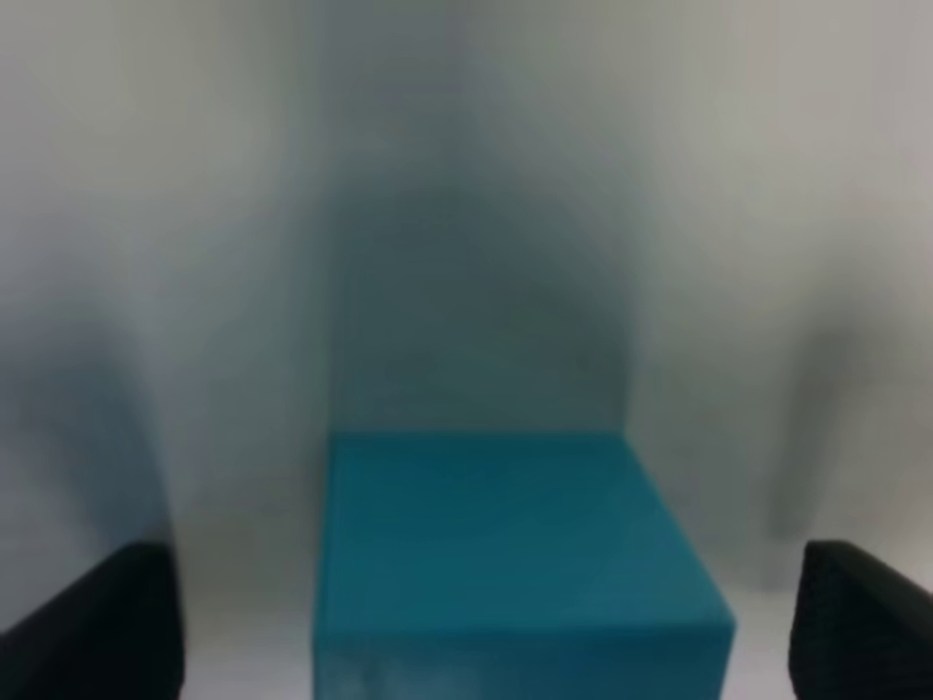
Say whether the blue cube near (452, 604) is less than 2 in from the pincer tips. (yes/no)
yes
